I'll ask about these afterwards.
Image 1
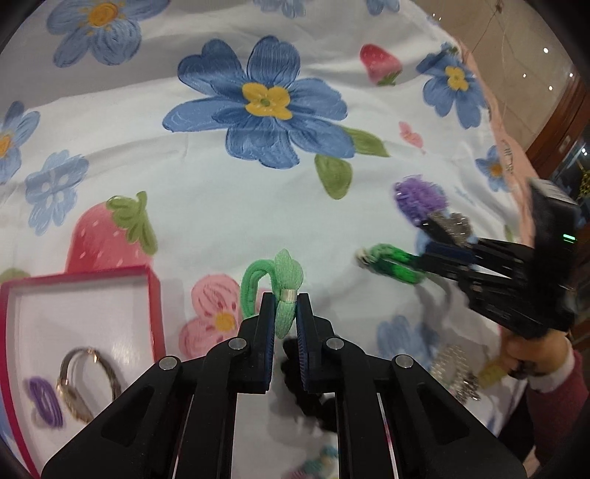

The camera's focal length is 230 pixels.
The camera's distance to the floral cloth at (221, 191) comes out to 20.4 centimetres.
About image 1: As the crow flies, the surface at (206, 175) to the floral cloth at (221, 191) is 2.7 centimetres.
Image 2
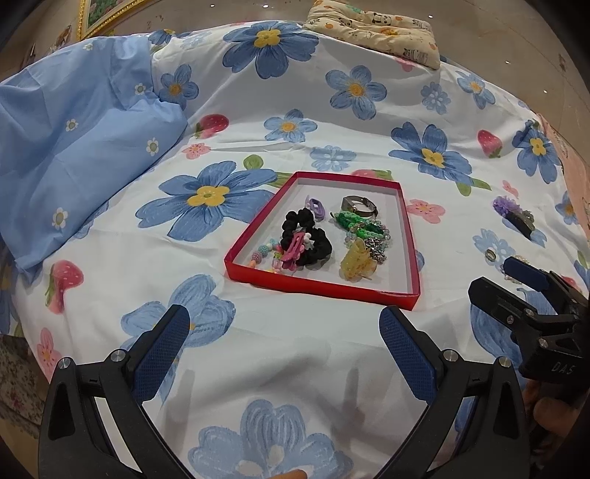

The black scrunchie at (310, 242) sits 28.2 centimetres from the camera.
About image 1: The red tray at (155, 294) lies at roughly 14.2 centimetres from the camera.
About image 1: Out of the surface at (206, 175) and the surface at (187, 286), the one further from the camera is the surface at (206, 175).
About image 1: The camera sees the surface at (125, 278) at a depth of 14.6 centimetres.
